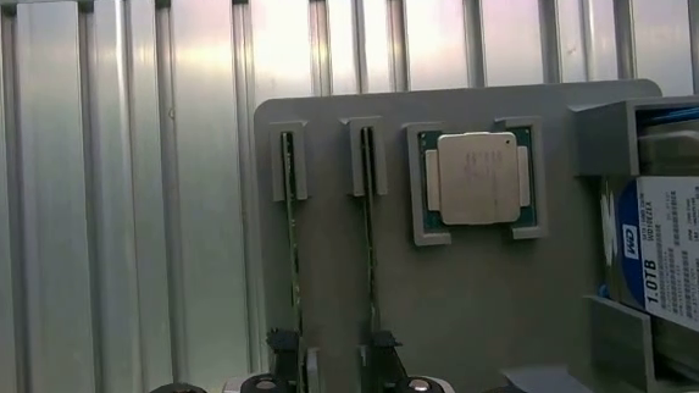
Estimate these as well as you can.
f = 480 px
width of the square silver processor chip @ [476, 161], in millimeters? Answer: 38 millimeters
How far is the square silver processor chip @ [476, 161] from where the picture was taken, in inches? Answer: 8.9 inches
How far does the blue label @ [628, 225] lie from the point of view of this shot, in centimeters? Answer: 21.5 centimeters
